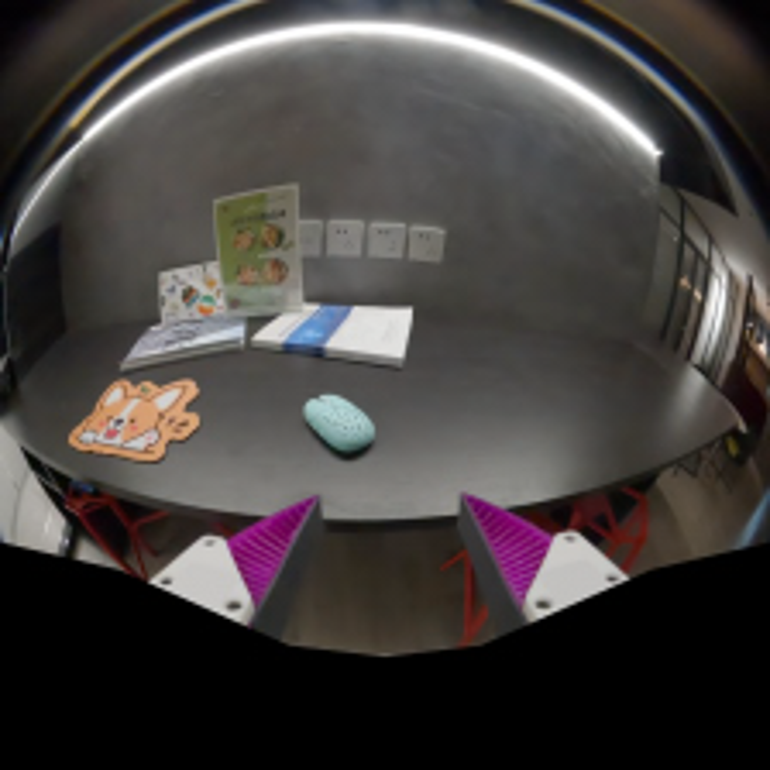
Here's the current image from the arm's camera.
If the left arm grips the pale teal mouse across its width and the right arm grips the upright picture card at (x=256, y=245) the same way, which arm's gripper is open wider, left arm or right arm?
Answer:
right arm
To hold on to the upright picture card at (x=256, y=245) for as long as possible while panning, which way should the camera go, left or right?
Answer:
left
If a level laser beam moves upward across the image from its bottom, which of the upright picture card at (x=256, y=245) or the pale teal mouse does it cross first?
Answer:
the pale teal mouse
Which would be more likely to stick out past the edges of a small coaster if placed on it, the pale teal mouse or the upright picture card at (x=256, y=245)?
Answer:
the upright picture card
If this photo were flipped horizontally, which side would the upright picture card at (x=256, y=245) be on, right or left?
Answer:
right
